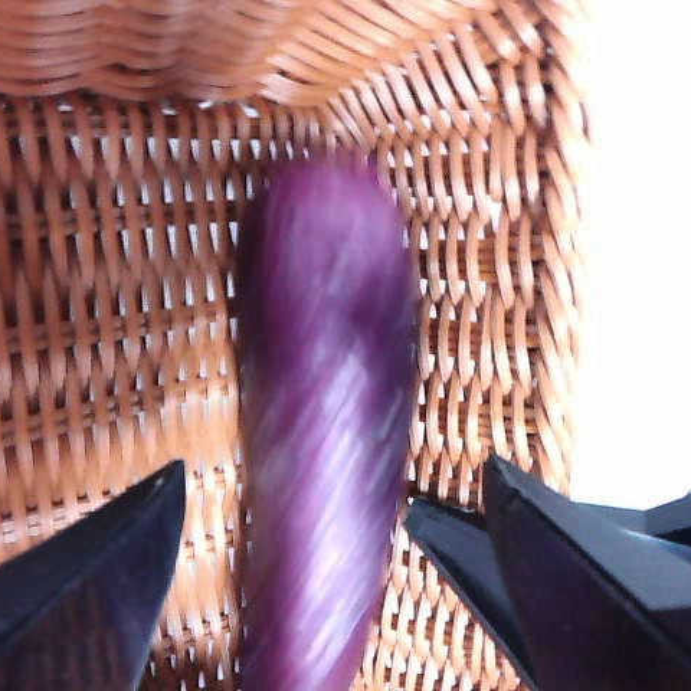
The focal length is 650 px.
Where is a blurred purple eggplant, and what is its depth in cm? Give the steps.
Location: (326, 431)
Edges: (241, 422), (409, 422)
Size in the image = 409 - 241 = 168 px
Actual size ≈ 4.5 cm
Depth = focal length · actual size / size in the image = 650 · 4.5 / 168 = 17.4 cm
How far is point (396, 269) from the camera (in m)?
0.171
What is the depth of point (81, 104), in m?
0.167
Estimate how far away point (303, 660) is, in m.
0.164
